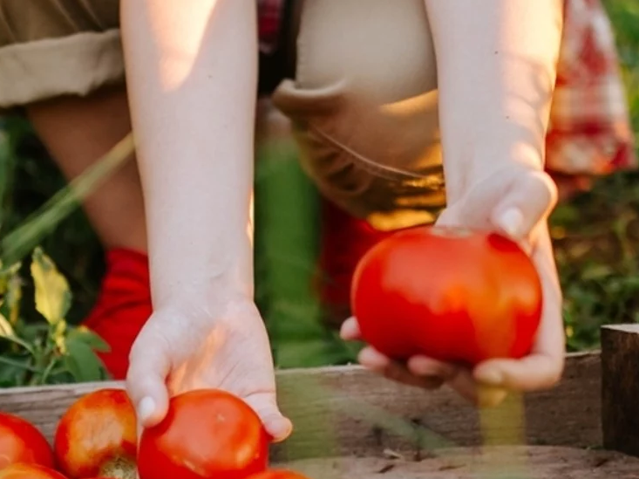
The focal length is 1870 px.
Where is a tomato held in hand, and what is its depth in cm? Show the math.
Position in the image: (447, 296)
Edge pixels: (351, 290), (542, 303)
Size in pixels = √((542 − 351)² + (303 − 290)²) = 191 px
Physical size ≈ 9.1 cm
Distance = focal length × physical size / size in pixels = 1870 × 9.1 / 191 = 89.1 cm
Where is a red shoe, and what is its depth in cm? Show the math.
Position in the image: (120, 307)
Edge pixels: (112, 376), (129, 249)
Size in pixels = √((129 − 112)² + (376 − 249)²) = 128 px
Physical size ≈ 8.6 cm
Distance = focal length × physical size / size in pixels = 1870 × 8.6 / 128 = 125.6 cm
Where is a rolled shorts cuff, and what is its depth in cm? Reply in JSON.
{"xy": [49, 69], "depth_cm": 124.4}
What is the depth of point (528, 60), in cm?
102.4
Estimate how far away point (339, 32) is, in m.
1.198
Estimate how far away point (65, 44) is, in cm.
123.9
